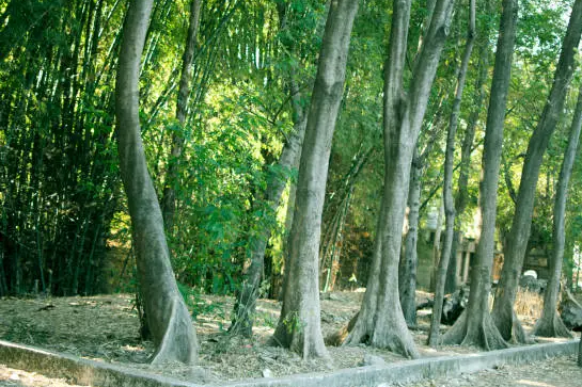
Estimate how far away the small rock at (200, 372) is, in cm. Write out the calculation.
Edge pixels: (187, 371), (211, 376)
Physical span ≈ 20.5 cm
Span in pixels = √((211 - 187)² + (376 - 371)²) = 25 px
Focal length ≈ 780 px
Depth = focal length · physical span / span in pixels = 780 · 20.5 / 25 = 639.6 cm
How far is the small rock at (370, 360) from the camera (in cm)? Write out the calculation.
Edge pixels: (358, 363), (385, 361)
Physical span ≈ 30.0 cm
Span in pixels = √((385 - 358)² + (363 - 361)²) = 27 px
Depth = focal length · physical span / span in pixels = 780 · 30.0 / 27 = 866.7 cm
